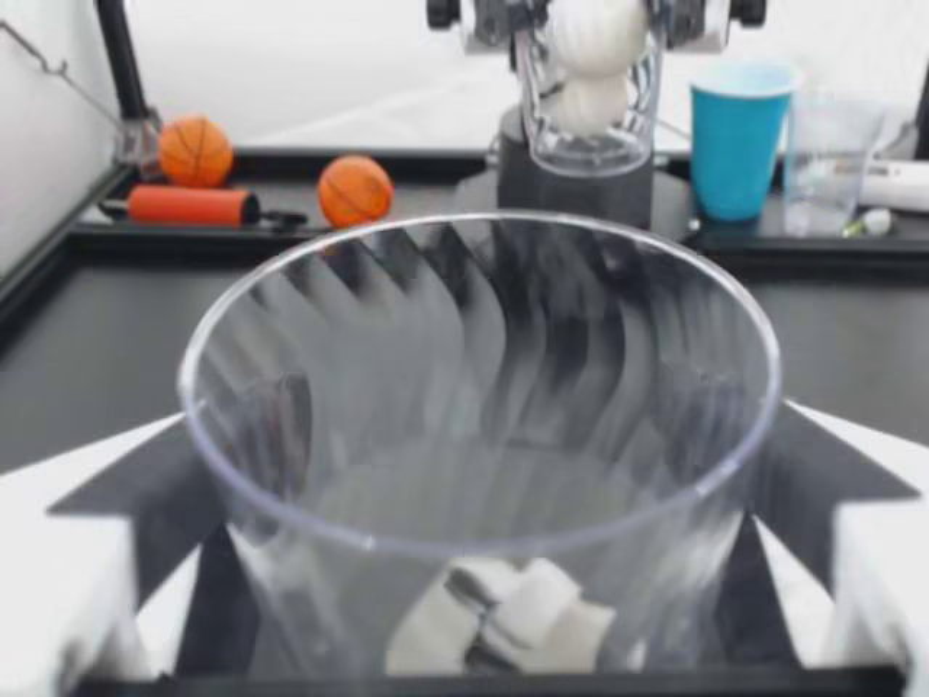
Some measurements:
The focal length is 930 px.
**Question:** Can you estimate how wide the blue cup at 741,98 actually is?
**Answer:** I'd estimate 69mm.

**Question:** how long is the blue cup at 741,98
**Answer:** Estimated 129mm.

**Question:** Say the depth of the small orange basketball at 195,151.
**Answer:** Approximately 837mm.

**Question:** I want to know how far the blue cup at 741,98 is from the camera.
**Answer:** The blue cup at 741,98 sits about 725mm away.

